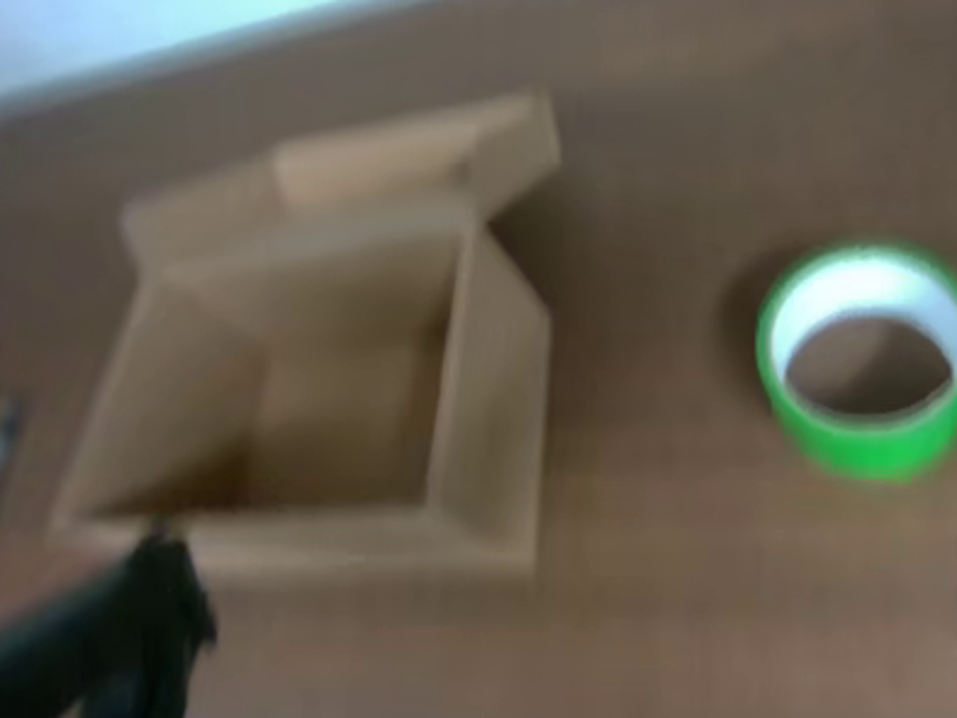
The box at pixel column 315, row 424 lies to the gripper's left.
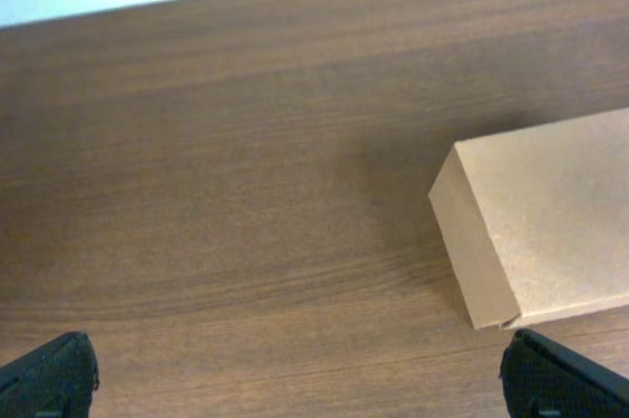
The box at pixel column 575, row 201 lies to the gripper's right.
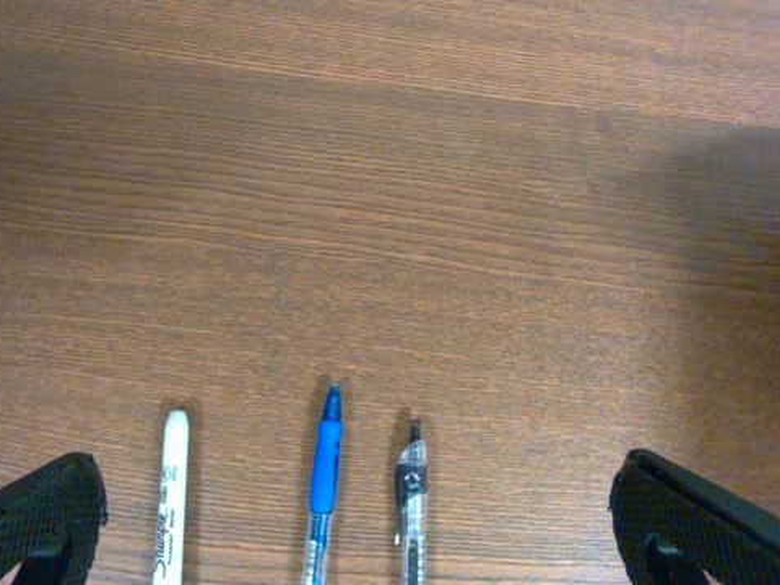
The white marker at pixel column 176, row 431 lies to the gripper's left.
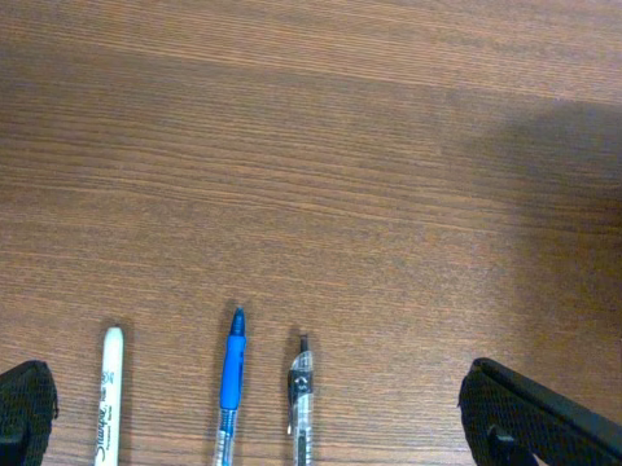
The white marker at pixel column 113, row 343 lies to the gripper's left.
